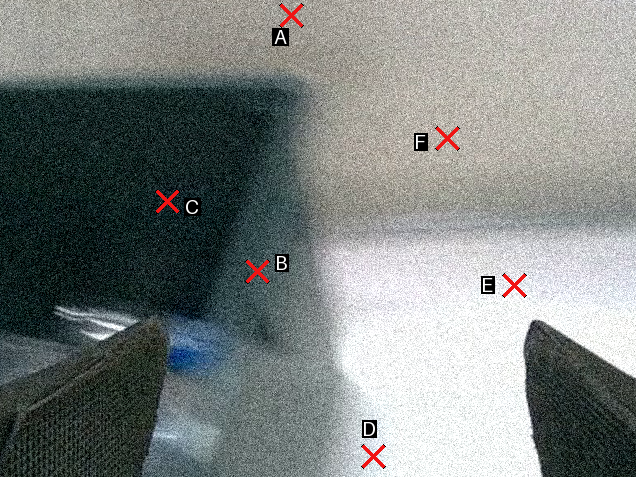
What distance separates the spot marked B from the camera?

32.6 cm

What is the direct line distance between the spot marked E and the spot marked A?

36.4 cm

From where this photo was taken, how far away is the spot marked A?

59.4 cm

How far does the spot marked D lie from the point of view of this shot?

59.8 cm

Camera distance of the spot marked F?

68.9 cm

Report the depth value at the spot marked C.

52.8 cm

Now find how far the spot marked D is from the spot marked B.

34.2 cm

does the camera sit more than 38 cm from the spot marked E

yep

